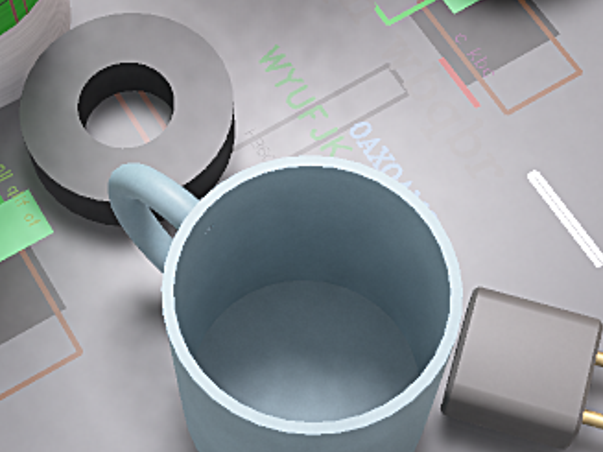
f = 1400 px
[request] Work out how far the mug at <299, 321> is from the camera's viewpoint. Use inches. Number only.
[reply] 17.4
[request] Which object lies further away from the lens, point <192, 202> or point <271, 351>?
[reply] point <271, 351>
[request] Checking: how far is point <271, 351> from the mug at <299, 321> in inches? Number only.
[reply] 0.5
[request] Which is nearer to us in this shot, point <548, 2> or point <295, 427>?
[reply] point <295, 427>
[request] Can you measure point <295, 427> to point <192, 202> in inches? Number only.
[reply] 2.9
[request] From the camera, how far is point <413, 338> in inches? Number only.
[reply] 17.0
